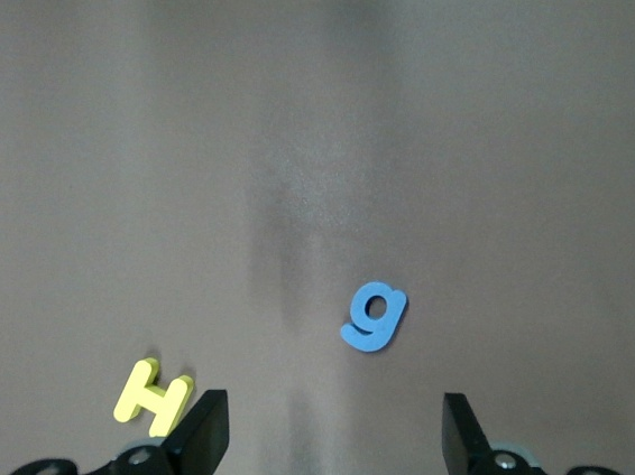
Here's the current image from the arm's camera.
Input: What's the distance from my viewpoint to the small blue letter? Answer in inches. Digits only.
Output: 8.0
Input: Quick one: is the small blue letter under 0.5 in wide? Yes or no?
Output: No
